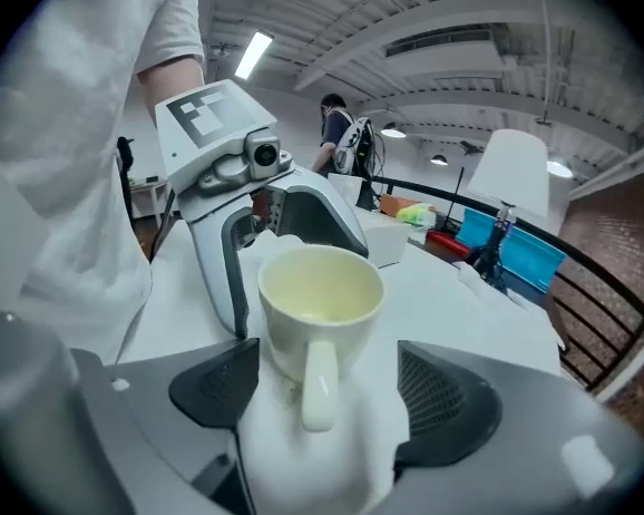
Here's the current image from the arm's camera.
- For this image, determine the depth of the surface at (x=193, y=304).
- 0.175 m
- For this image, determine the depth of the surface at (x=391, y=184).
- 1.790 m
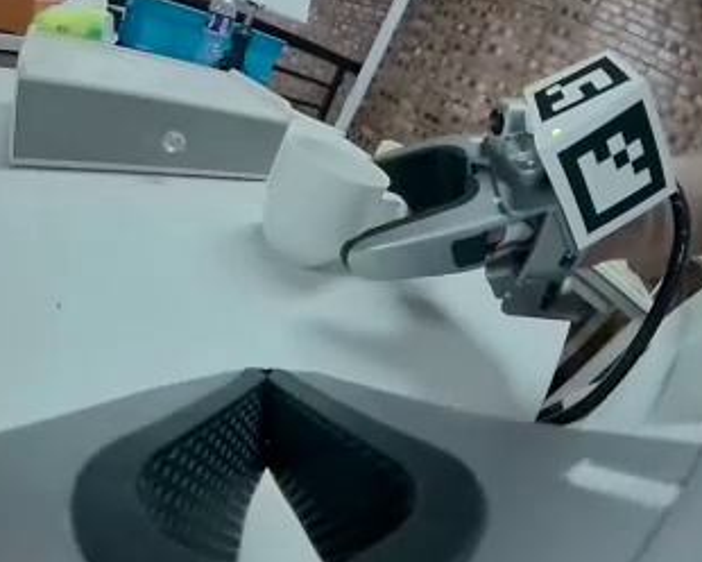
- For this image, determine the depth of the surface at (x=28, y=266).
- 0.124 m
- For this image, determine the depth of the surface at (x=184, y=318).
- 0.164 m
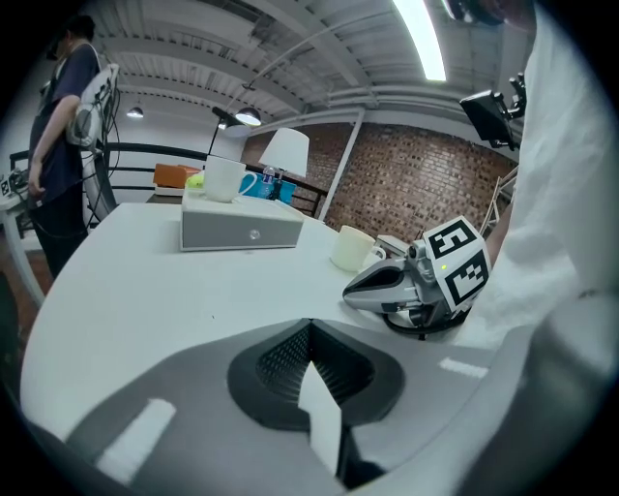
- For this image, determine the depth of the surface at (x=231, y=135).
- 0.655 m
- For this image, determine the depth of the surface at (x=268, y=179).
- 0.691 m
